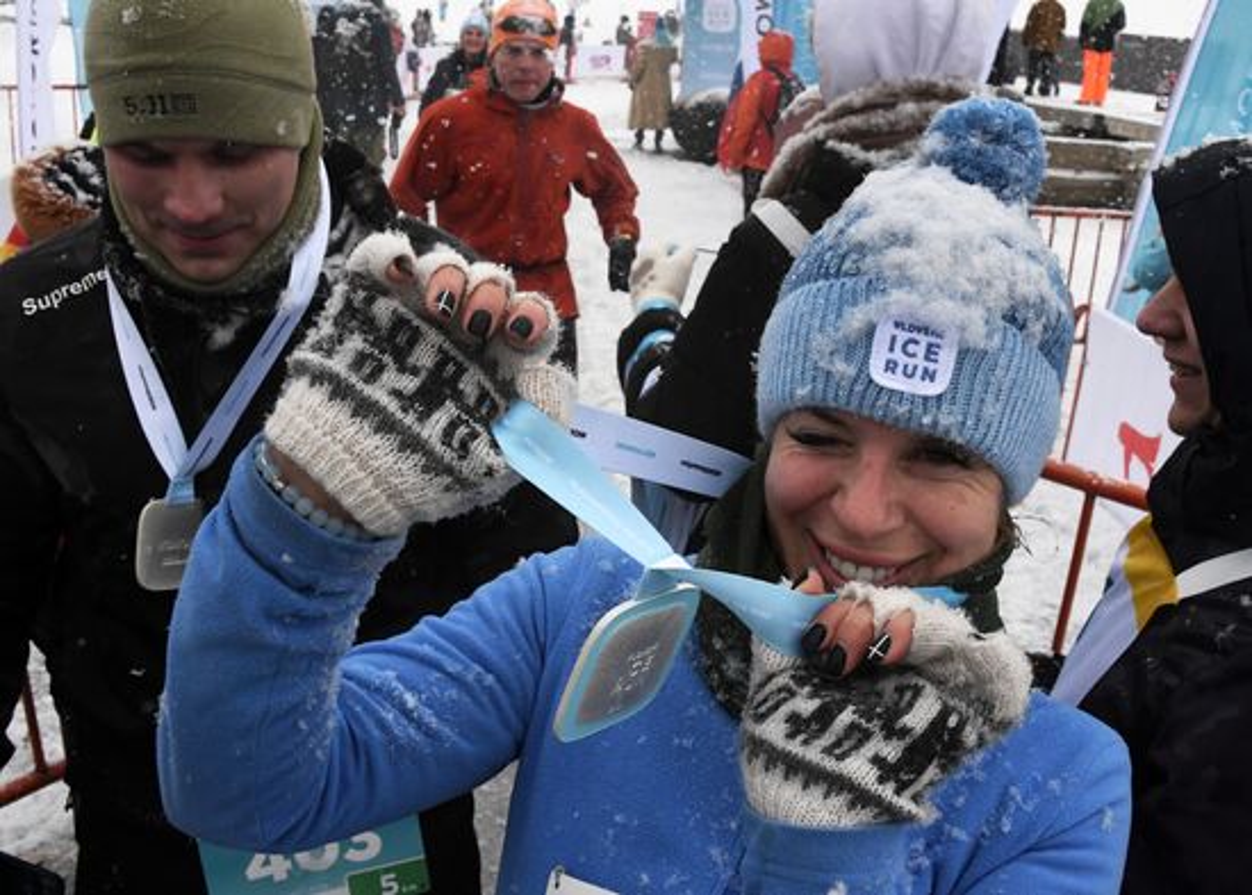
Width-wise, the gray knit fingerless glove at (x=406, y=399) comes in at 11.0 centimeters.
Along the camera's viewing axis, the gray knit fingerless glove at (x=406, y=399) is 77.9 centimeters out.
